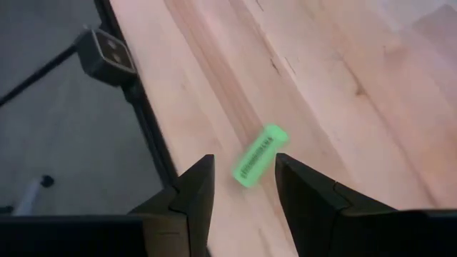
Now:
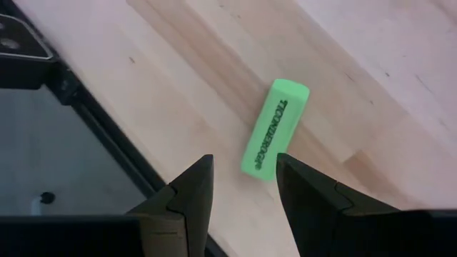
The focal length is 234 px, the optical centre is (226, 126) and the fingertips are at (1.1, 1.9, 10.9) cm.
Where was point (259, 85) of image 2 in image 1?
[258, 124]
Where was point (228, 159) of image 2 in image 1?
[224, 166]
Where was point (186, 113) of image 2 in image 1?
[206, 128]
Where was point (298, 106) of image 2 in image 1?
[278, 144]
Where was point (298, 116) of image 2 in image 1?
[276, 150]
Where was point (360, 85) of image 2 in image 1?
[320, 141]
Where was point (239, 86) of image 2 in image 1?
[245, 121]
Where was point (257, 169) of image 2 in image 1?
[243, 178]
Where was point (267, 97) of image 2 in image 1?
[260, 132]
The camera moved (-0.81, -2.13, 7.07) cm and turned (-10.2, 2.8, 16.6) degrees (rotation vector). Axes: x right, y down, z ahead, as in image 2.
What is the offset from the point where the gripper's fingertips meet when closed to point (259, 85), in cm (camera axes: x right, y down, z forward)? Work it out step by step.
Same point in image 1: (258, 124)
Lens distortion: small
Without the rotation = (258, 124) rotated by (10.2, -2.8, -16.6) degrees = (239, 75)
Parallax in x = 239 − 259 = -20 px
Pixels from centre = 239 − 226 = 13 px
Depth = (focal length × move right − pixels from centre × move ahead) / parallax = (234 × (-0.81) − 13 × 7.07) / (-20) = (-189.54 − 91.91) / (-20) = -281.45 / (-20) = 14.1 cm
Right of the camera = (x − centre x) × depth / focal length = (259 − 226) × 14.1 / 234 = 2.0 cm
Down from the camera = (y − centre y) × depth / focal length = (85 − 126) × 14.1 / 234 = -2.5 cm
From the fingertips = (right, down, depth) − fingertips = (2.0, -2.5, 14.1) − (1.1, 1.9, 10.9) = (0.9, -4.4, 3.2) cm
Would closing now pinch that exact spot? no
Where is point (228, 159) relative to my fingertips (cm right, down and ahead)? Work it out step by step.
Same point in image 1: (224, 166)
Lens distortion: small
Without the rotation = (224, 166) rotated by (10.2, -2.8, -16.6) degrees = (218, 125)
Parallax in y = 125 − 159 = -34 px
Pixels from centre = 125 − 126 = -1 px
Depth = (focal length × move down − pixels from centre × move ahead) / parallax = (234 × (-2.13) − (-1) × 7.07) / (-34) = (-498.42 − (-7.07)) / (-34) = -491.35 / (-34) = 14.5 cm
Right of the camera = (x − centre x) × depth / focal length = (228 − 226) × 14.5 / 234 = 0.1 cm
Down from the camera = (y − centre y) × depth / focal length = (159 − 126) × 14.5 / 234 = 2.0 cm
From the fingertips = (right, down, depth) − fingertips = (0.1, 2.0, 14.5) − (1.1, 1.9, 10.9) = (-1.0, 0.1, 3.6) cm
Would closing now pinch that exact spot? no
